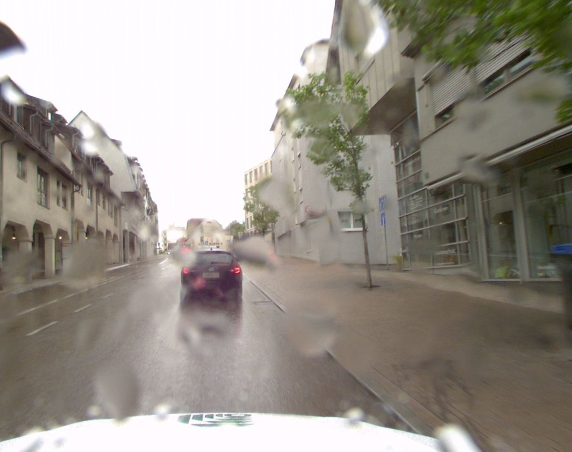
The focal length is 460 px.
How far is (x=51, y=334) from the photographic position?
7.72 metres

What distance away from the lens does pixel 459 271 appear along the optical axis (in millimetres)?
15791

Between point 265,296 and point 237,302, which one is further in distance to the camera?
point 265,296

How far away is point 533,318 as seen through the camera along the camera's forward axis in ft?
27.8

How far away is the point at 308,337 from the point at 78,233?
27621mm

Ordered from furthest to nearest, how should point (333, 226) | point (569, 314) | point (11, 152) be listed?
point (333, 226) > point (11, 152) > point (569, 314)

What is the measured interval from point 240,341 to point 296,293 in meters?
2.54

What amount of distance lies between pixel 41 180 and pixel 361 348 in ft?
70.5

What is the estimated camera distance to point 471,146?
1164 cm

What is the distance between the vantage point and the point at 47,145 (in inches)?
974

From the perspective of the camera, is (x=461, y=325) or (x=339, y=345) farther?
(x=461, y=325)

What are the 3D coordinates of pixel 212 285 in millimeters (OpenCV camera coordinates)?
(-2024, 1568, 12002)

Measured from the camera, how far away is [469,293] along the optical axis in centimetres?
1183

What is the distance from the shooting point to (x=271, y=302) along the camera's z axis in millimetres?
12184

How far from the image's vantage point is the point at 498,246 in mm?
13548

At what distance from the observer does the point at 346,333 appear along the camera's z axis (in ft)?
25.0

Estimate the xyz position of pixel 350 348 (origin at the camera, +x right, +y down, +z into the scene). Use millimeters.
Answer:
(840, 1681, 6537)

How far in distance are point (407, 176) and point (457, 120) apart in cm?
697

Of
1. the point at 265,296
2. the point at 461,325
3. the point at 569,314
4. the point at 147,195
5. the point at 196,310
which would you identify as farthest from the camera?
the point at 147,195

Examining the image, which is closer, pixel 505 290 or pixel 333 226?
pixel 505 290

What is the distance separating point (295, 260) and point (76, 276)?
1668 cm

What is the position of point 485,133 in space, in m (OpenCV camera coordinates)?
(4.26, -2.00, 11.06)

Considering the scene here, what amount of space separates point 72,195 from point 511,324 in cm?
2637
